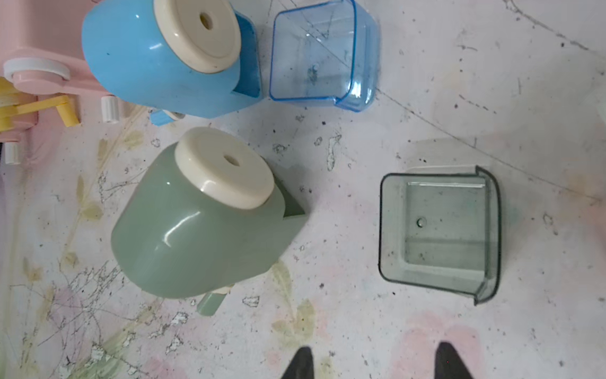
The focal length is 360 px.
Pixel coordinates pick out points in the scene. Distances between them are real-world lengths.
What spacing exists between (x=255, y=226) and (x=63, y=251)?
282mm

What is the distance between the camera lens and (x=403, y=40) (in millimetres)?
194

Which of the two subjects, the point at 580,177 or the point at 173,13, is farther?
the point at 173,13

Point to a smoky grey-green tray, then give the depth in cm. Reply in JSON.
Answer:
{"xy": [438, 231], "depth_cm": 18.4}

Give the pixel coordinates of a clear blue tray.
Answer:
(323, 52)

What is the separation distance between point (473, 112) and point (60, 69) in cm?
29.0

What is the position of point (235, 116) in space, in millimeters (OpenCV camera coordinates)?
(-46, -50, 268)

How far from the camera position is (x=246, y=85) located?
24.1 cm

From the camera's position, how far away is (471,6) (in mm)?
172

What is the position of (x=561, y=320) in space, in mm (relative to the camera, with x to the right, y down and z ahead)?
(121, 58, 151)

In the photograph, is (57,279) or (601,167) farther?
(57,279)

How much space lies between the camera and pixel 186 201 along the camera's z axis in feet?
0.558

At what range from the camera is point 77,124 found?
37.8 cm

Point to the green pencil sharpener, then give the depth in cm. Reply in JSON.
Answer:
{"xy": [197, 220], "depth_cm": 17.1}

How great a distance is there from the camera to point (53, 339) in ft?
1.292

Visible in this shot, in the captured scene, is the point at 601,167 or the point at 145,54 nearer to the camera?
the point at 601,167

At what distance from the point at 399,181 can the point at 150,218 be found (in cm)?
12.4

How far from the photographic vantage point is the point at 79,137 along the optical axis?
0.377m

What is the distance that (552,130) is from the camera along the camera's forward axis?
15.1 centimetres

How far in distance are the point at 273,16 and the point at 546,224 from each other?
0.209 metres

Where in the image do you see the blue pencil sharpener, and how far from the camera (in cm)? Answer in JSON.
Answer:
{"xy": [164, 51], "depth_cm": 18.9}
